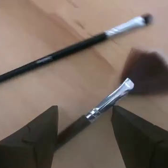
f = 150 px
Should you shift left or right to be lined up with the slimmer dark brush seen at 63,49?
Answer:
left
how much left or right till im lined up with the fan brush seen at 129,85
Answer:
0.030m right
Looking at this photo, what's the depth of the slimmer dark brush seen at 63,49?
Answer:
0.116m
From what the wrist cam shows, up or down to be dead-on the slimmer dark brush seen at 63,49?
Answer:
up
